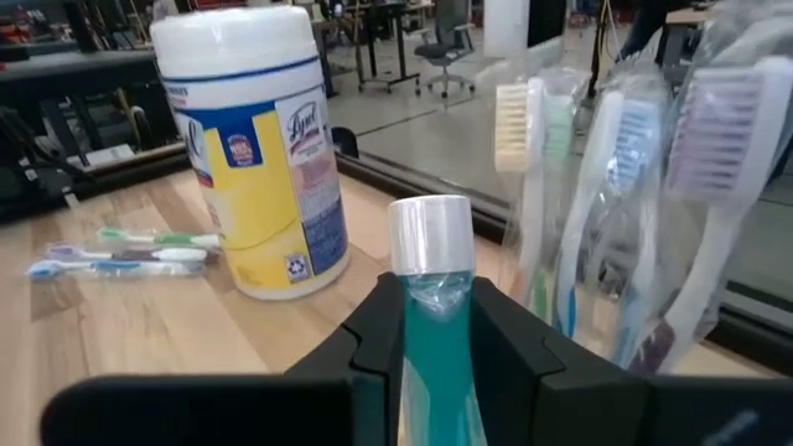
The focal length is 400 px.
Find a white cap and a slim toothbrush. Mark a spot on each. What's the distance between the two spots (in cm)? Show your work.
White cap: pixel (430, 227), depth ≈ 10.0 cm
Slim toothbrush: pixel (45, 270), depth ≈ 39.8 cm
Difference across the image ≈ 36.1 cm
Depth difference = 39.8 − 10.0 = 29.8 cm
Distance = √(difference across the image² + depth difference²) = √(36.1² + 29.8²) = 46.8 cm
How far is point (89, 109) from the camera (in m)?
3.43
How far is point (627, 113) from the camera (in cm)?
12.8
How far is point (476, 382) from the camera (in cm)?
8.9
